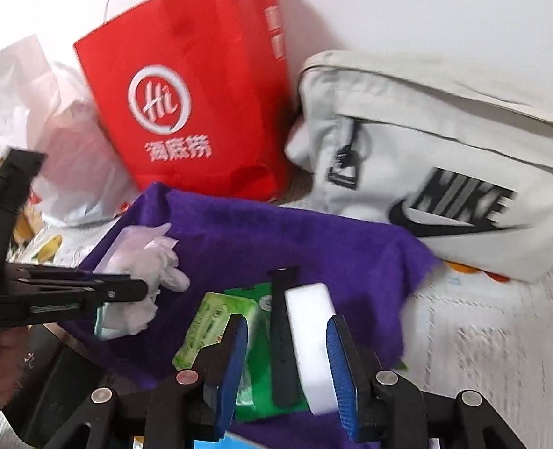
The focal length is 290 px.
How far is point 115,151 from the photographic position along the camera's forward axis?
0.39 meters

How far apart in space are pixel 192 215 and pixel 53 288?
0.21m

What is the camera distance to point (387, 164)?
0.23 meters

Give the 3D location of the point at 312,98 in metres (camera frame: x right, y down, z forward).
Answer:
(0.033, -0.120, 0.254)

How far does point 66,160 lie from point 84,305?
0.947 ft

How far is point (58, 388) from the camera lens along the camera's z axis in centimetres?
16.4

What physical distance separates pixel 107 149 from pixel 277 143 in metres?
0.27

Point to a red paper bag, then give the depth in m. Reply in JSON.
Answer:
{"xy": [192, 105], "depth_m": 0.277}

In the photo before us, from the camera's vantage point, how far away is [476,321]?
0.664 ft

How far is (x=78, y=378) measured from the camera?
0.614ft

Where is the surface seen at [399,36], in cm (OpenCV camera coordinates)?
(14.4, -23.1, 27.1)

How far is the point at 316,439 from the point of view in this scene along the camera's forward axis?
0.15m

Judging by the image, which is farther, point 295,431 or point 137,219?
point 137,219

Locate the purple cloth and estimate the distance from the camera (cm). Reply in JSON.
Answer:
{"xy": [281, 236], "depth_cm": 30.1}

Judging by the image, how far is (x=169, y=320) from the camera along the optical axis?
251mm

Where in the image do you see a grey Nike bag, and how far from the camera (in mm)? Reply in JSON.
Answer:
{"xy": [445, 166], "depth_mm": 204}

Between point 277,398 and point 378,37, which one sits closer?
point 277,398

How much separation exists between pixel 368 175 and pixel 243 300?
5.90 inches

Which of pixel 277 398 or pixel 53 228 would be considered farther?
pixel 53 228

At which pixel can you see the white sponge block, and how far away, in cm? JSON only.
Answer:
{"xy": [312, 329], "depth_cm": 17.0}

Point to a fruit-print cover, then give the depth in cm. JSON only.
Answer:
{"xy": [515, 329], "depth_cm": 18.5}

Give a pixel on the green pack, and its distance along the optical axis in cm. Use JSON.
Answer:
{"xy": [216, 320], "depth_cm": 21.1}

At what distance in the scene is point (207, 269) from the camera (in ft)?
0.96
